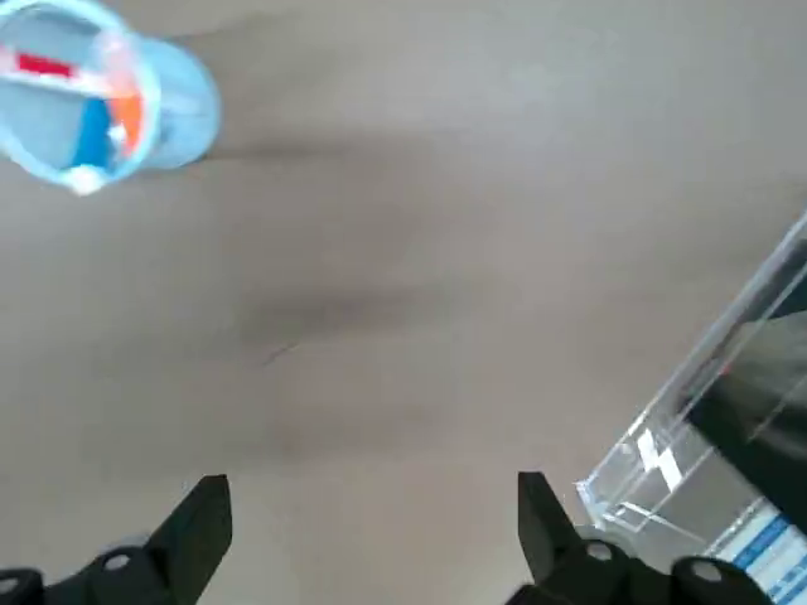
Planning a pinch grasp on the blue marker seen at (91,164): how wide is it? 0.02 m
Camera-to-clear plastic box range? 0.43 m
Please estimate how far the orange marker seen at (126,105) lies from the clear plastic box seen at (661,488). 0.50 m
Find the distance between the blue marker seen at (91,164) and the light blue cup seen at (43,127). 0.05 m
